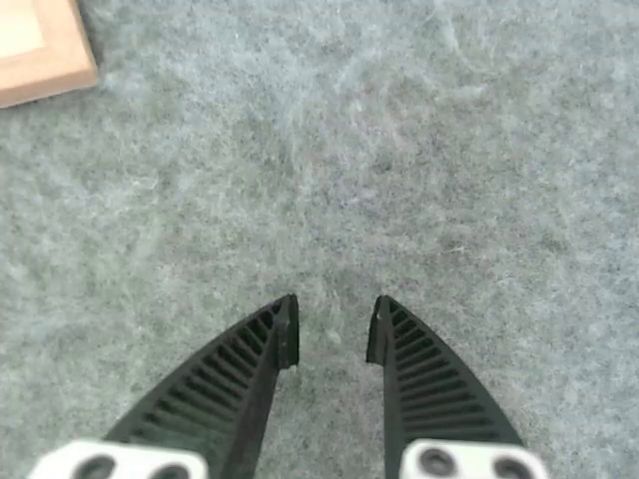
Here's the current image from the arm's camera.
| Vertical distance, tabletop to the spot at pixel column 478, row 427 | 2.4 in |
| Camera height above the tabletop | 5.6 in |
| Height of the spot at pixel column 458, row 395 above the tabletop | 2.1 in |
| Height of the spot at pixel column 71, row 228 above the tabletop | 0.0 in |
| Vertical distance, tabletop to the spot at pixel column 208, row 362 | 1.5 in |
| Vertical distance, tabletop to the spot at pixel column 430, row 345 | 1.4 in |
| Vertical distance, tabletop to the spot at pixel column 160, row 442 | 2.3 in |
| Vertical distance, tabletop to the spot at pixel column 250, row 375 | 1.6 in |
